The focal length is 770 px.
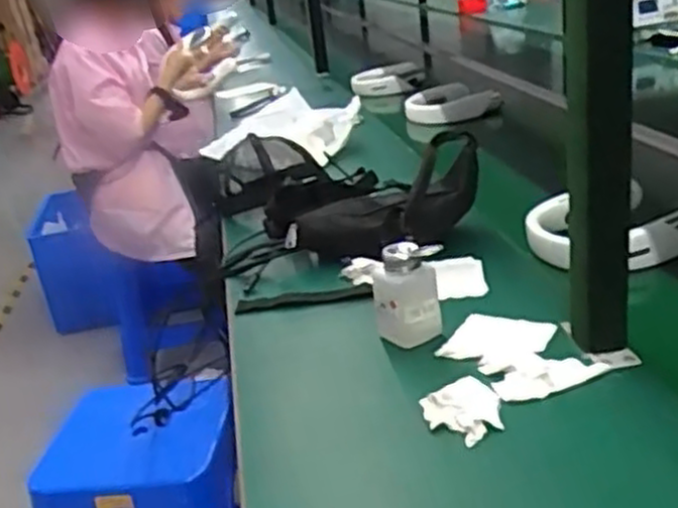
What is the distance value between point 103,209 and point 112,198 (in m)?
0.048

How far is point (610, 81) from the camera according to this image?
68.3 cm

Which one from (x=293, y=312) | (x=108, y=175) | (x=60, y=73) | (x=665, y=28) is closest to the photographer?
(x=293, y=312)

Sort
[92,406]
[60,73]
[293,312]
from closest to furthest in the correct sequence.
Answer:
[293,312], [92,406], [60,73]

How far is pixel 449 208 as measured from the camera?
40.48 inches

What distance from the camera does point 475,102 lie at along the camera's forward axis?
5.876ft

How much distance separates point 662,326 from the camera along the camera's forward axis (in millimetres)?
921

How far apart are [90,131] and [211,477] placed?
128.7cm

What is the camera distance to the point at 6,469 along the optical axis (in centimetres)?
217.2

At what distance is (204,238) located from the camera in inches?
81.30

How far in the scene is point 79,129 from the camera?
83.92 inches

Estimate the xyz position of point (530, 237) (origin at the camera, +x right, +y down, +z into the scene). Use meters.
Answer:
(0.254, -0.022, 1.023)

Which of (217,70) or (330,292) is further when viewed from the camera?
(217,70)

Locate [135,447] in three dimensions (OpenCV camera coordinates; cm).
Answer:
(-32.0, 30.4, 122.3)

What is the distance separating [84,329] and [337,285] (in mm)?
1985

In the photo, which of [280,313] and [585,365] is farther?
[280,313]

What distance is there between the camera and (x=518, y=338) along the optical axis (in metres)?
0.787

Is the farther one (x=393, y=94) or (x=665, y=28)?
(x=665, y=28)

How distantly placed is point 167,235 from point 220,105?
23.45 inches

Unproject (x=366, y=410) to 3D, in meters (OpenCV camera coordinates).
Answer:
(0.027, 0.151, 0.746)

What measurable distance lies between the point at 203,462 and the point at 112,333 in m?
1.674

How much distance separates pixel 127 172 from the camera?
2.160m

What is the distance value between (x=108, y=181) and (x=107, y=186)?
16 millimetres
